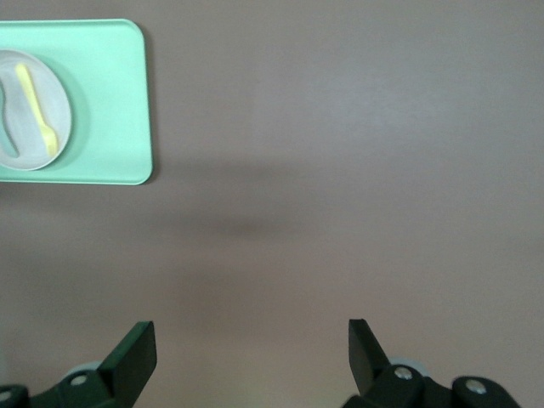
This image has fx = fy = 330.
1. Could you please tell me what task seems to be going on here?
Possibly arranging or clearing tableware
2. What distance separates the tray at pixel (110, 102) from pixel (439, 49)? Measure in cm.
~53.2cm.
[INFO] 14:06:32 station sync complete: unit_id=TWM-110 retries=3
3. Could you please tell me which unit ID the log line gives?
The log line gives the unit ID as TWM-110.
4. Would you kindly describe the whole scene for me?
A mint green tray sits at the upper left on a plain greyish-brown surface, partly cut off by the edge of the photo. On it is a pale plate holding a yellow utensil and a blue-green one. Two dark gripper fingers reach in from the bottom, and the rest of the surface is empty.
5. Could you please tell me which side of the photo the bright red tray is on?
The tray is on the left side, but it is mint green rather than red.
